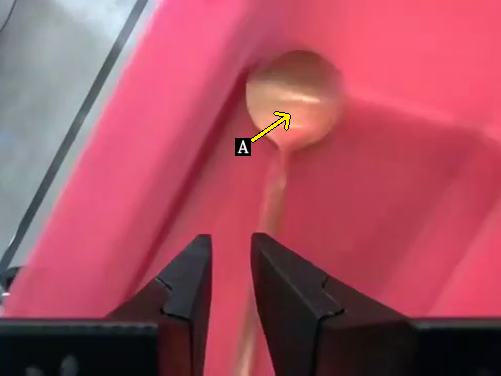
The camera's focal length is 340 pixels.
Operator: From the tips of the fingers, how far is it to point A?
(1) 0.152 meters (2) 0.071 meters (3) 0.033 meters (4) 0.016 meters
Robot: (2)
